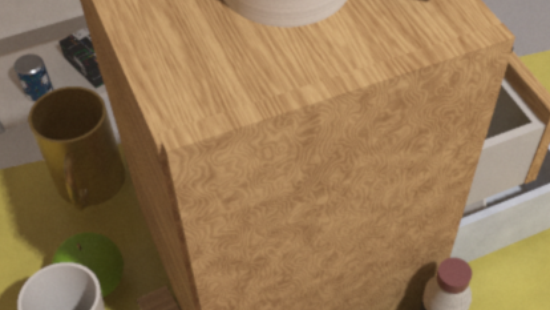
Estimate depth: the mug at pixel (81, 153).
Roughly 81.7 cm.
Is the camera more than 40 cm away from the bottle at pixel (447, 301)?
Yep
which one is more distant the surface at (213, 124) or the surface at (79, 49)
The farther one is the surface at (79, 49).
How far does the surface at (485, 308) lie from the point of view of this shot?
Approximately 78.7 cm.
